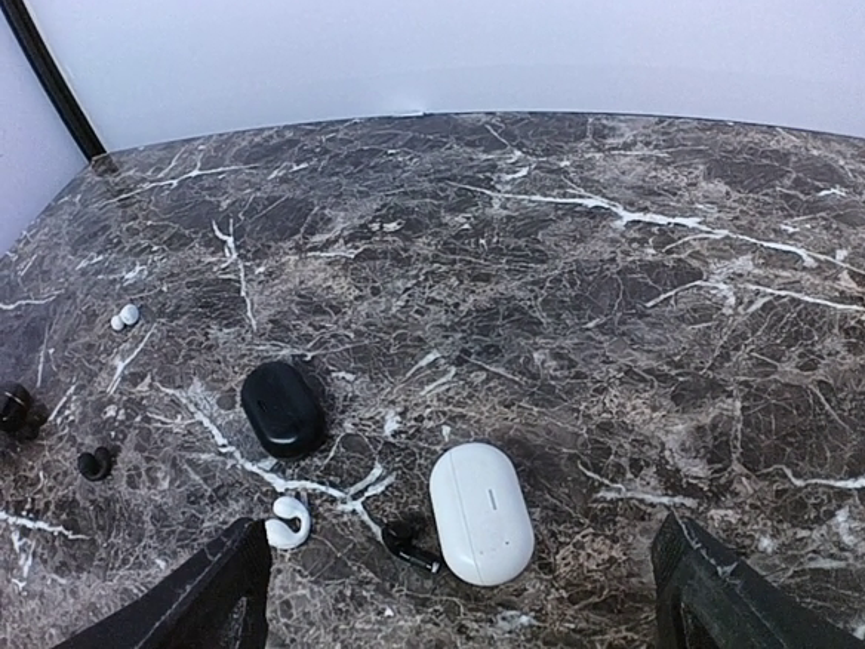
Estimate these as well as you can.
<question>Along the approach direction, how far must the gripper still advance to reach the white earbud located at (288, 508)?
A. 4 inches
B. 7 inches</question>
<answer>A</answer>
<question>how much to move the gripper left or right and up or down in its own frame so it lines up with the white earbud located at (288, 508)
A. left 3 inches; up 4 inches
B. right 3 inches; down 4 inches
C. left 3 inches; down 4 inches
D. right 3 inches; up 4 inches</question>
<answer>C</answer>
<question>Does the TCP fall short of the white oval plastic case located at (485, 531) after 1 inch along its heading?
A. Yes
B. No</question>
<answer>A</answer>
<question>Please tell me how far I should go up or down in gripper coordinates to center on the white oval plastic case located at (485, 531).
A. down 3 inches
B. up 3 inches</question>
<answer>A</answer>
